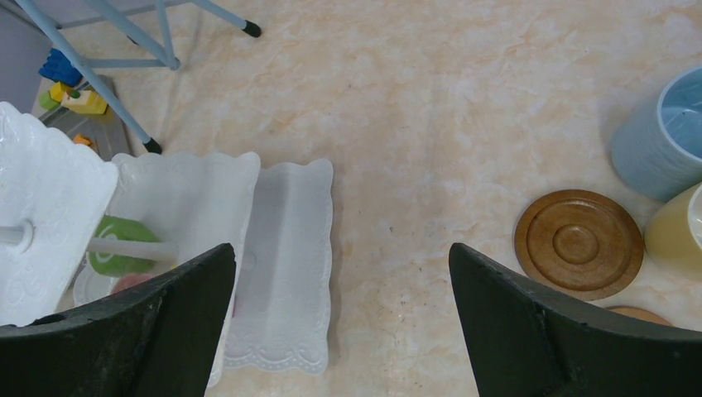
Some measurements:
Query: Pushing the blue mug near (663, 141) from its left side in the image, would it travel toward the edge or the middle of the photo?
Result: The edge.
Query: From the camera's view, which way would the blue mug near (663, 141) have to be slid to move it away from the gripper, right or left?
Result: Right.
